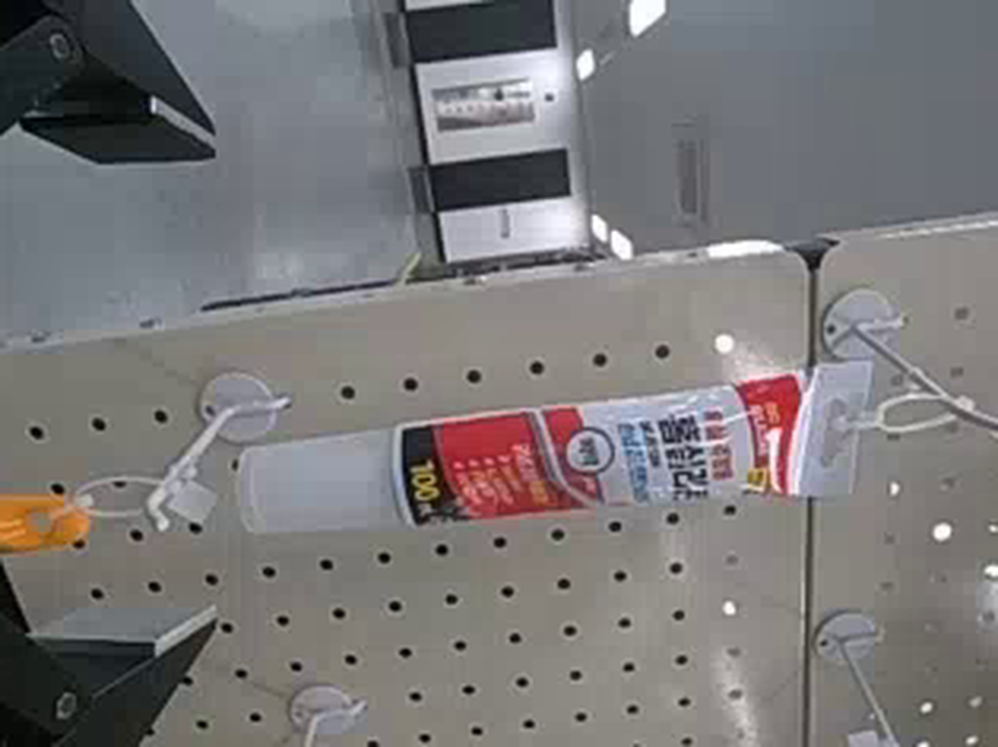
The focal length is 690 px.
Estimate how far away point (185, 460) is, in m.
0.26
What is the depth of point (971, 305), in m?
0.32
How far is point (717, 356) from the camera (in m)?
0.32
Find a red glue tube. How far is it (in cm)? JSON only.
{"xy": [730, 441], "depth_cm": 21.9}
